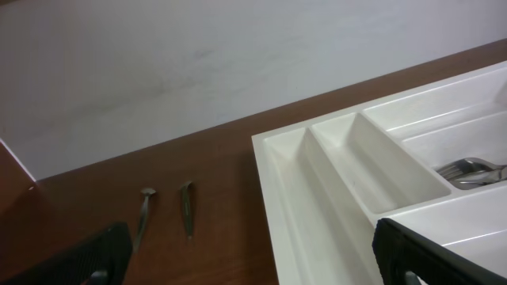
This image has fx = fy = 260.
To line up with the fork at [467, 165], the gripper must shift right.
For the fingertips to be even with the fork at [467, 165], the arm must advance 7.3 in.
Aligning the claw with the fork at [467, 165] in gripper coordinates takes 9.9 in right and 3.3 in down.
